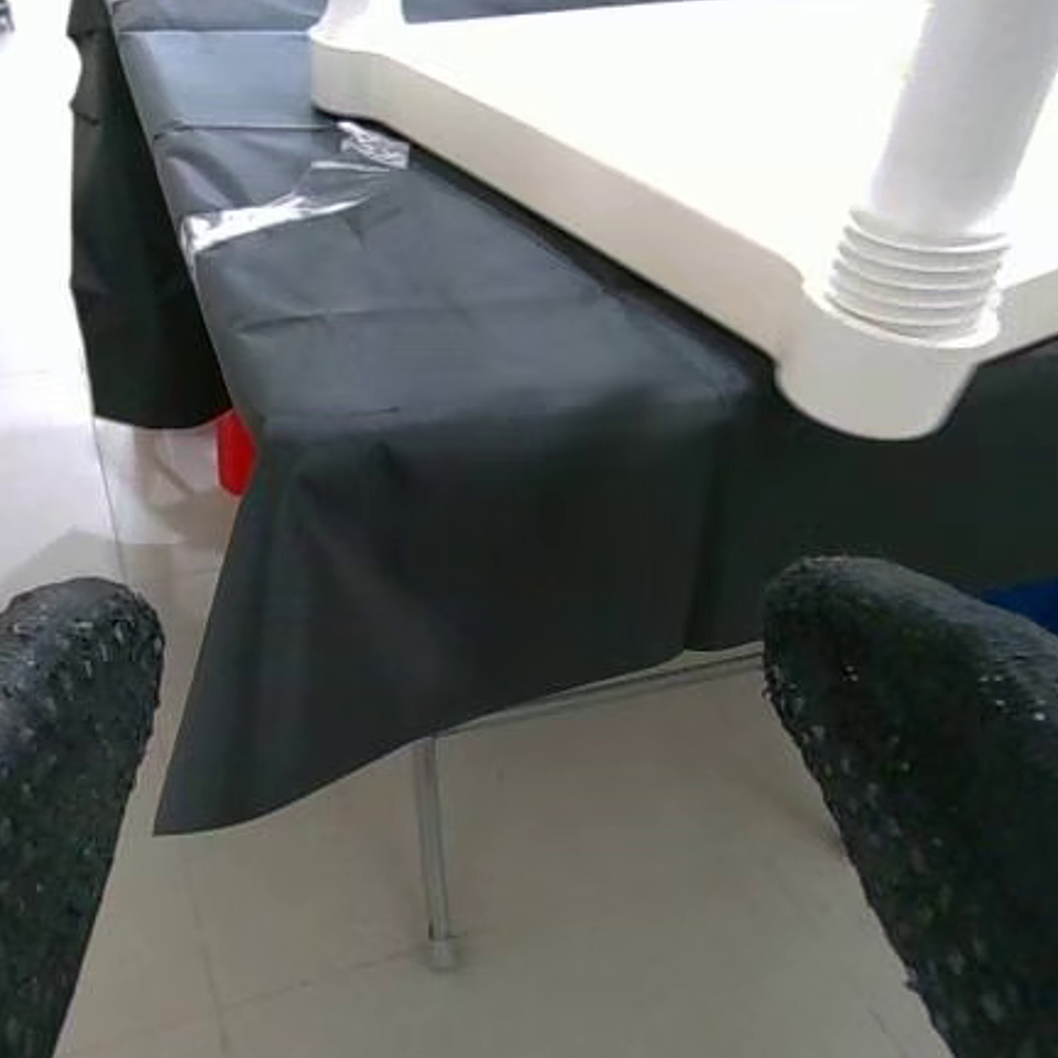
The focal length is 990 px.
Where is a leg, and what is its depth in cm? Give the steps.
Pixel: (978, 121)
Endpoints: (897, 99), (1026, 143)
Size in pixels = √((1026 - 897)² + (143 - 99)²) = 136 px
Actual size ≈ 3.5 cm
Depth = focal length · actual size / size in pixels = 990 · 3.5 / 136 = 25.5 cm
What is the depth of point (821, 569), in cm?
9.6
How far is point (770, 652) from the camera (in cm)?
10.0
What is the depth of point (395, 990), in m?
0.90
